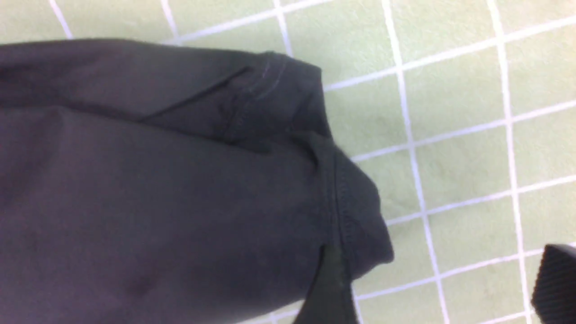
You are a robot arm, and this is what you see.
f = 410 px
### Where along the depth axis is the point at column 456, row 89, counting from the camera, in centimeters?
I'd estimate 18.9 cm.

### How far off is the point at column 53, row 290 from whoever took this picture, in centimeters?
Somewhere near 18.2 cm.

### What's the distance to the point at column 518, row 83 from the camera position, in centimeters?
19.0 cm.

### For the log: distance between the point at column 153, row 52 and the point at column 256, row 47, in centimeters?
That's roughly 4.4 cm.

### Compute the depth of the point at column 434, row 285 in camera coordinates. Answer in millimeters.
It's about 221 mm away.

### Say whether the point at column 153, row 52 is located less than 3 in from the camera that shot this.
No.

